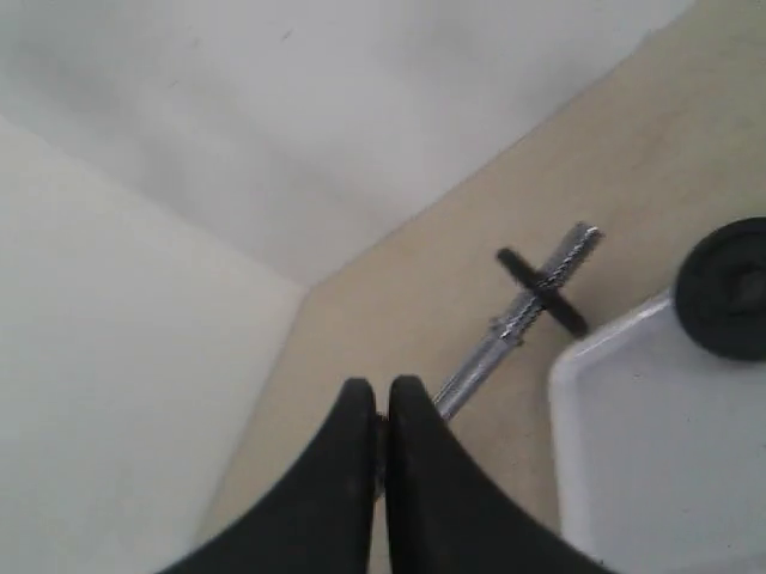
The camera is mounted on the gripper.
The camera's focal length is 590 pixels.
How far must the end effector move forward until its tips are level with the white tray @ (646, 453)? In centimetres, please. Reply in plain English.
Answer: The white tray @ (646, 453) lies ahead of the gripper tips, along the gripper axis, by 20.4 cm.
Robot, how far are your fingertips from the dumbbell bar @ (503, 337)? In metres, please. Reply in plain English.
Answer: The distance separating the dumbbell bar @ (503, 337) from the fingertips is 0.370 m.
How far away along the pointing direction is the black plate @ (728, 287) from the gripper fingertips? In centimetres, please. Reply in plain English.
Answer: In the gripper's forward direction, the gap from the tips to the black plate @ (728, 287) measures 23.6 cm.
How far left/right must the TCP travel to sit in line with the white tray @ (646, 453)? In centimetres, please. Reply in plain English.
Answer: The lateral move that lines the hand up with the white tray @ (646, 453) is 16.9 cm right.
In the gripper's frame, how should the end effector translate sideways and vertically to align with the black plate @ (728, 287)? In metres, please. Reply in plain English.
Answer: In the gripper's frame, pointing the fingers straight at the black plate @ (728, 287) calls for a shift of 0.218 m right and 0.072 m down.
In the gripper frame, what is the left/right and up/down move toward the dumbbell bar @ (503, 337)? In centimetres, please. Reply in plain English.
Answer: The sideways and vertical offset from the gripper's axis to the dumbbell bar @ (503, 337) is 10.3 cm right and 15.1 cm down.
